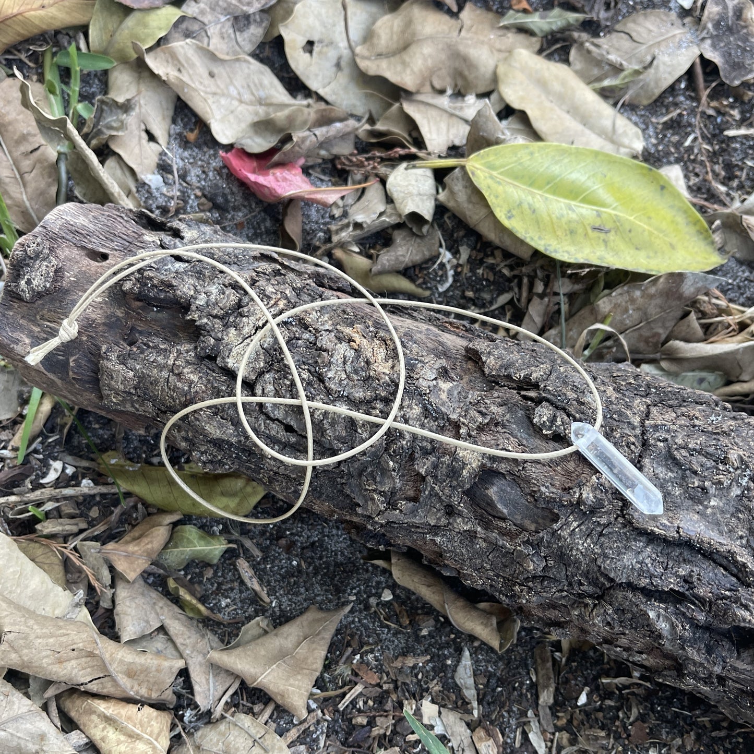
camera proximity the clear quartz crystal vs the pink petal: clear quartz crystal
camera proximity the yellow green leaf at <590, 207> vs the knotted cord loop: knotted cord loop
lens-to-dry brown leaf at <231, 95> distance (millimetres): 393
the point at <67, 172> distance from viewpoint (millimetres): 380
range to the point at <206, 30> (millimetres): 396
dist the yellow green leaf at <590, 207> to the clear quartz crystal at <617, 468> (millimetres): 126
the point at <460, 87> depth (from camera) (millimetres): 412
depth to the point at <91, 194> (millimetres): 382
